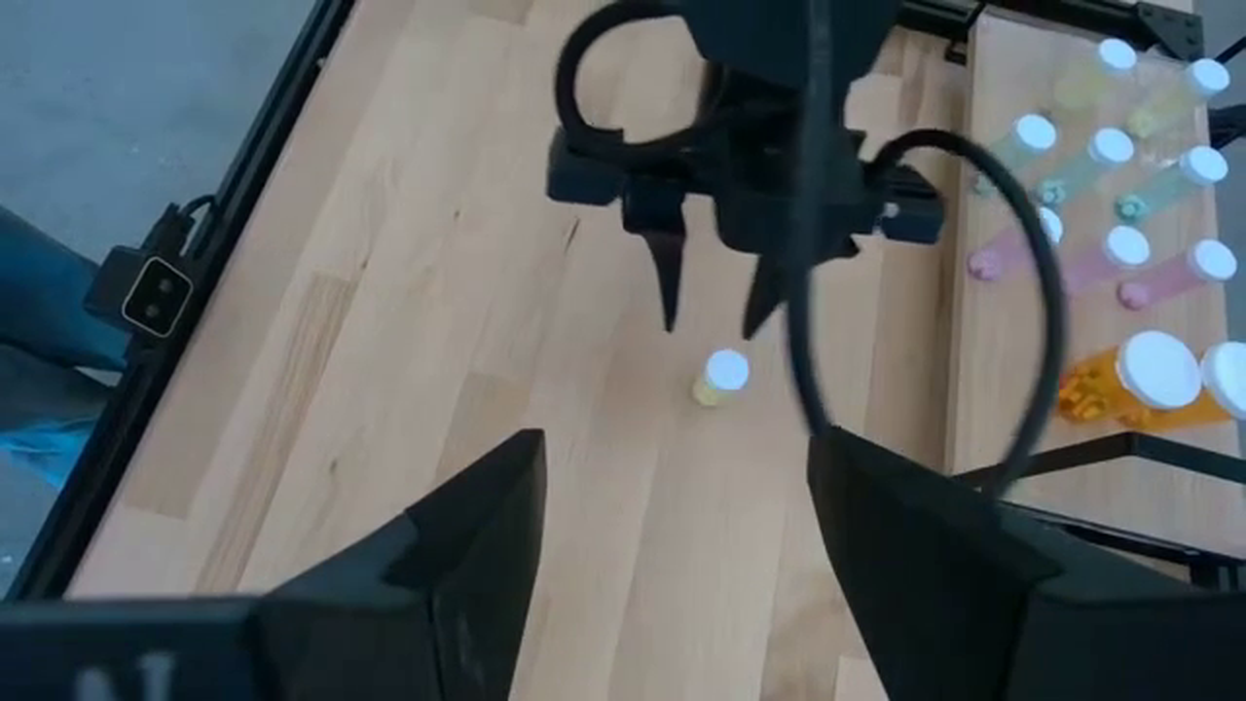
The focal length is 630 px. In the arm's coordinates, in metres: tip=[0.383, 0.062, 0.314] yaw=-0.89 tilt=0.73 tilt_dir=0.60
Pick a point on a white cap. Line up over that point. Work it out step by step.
White cap: pixel (1157, 363)
Where the gripper would land: (600, 551)
Gap right in the image ≈ 0.317 m
Gap up in the image ≈ 0.098 m
Image right, in the arm's axes = (cos(yaw), sin(yaw)) = (cos(-0.89), sin(-0.89)) = (0.629, -0.777)
Image up, in the arm's axes = (-sin(yaw), cos(yaw)) = (0.777, 0.629)
Move = gap right × image right + gap up × image up = 0.317 × (0.629, -0.777) + 0.098 × (0.777, 0.629) = (0.276, -0.185) m
Goal = tip + move = (0.383, 0.062) + (0.276, -0.185) = (0.659, -0.123) m
Distance to move = √(0.276² + (-0.185)²) = 0.332 m
Lined up before moving (within 0.02 m)? 0.332 ≥ 0.02, so no
